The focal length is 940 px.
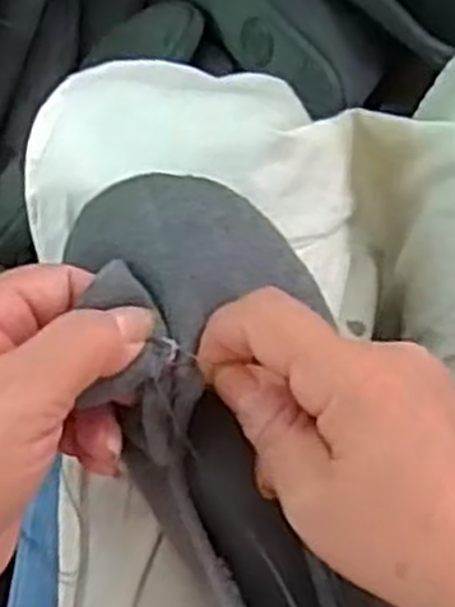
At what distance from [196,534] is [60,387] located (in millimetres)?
85

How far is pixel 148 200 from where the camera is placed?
0.334 m

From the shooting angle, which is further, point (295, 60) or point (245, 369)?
point (295, 60)

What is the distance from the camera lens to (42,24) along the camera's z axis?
2.620ft

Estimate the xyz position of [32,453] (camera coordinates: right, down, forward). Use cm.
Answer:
(-5.8, 4.5, 28.3)

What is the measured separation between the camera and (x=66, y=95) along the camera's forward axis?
15.69 inches

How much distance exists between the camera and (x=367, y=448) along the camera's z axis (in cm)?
28.5

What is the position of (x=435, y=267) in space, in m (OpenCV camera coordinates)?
(0.089, -0.016, 0.402)

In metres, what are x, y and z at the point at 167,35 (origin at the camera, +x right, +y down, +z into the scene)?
(-0.045, -0.201, 0.718)

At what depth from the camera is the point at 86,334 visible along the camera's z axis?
0.297 m

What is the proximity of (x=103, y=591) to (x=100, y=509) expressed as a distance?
3.2 centimetres

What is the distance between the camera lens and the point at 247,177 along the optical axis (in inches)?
14.35

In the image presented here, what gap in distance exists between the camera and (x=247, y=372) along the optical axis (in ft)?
1.065

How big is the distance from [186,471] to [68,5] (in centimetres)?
56.8

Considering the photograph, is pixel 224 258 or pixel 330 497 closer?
pixel 330 497

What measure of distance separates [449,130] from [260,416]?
161mm

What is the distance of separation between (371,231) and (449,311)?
8.9 cm

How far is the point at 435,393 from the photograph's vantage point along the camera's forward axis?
0.293 metres

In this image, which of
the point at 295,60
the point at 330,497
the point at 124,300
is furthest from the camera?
the point at 295,60

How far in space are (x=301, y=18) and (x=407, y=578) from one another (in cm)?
48.2

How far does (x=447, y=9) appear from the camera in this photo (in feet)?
2.073

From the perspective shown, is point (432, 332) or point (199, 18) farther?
point (199, 18)

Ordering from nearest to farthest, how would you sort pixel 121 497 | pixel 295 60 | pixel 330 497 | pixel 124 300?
1. pixel 330 497
2. pixel 124 300
3. pixel 121 497
4. pixel 295 60
